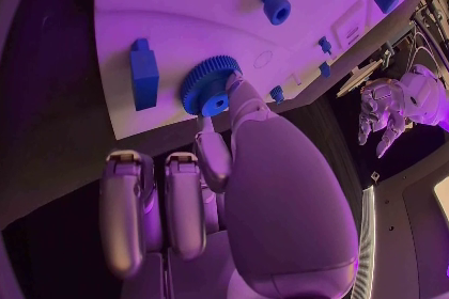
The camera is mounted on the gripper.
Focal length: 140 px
Range to the toothed gear (mm)? Just the number.
Answer: 111
Range to the blue block (mm)? Just the number.
Answer: 55
I'm curious how long the blue block is. Report lengths in mm. Just the number.
Answer: 32
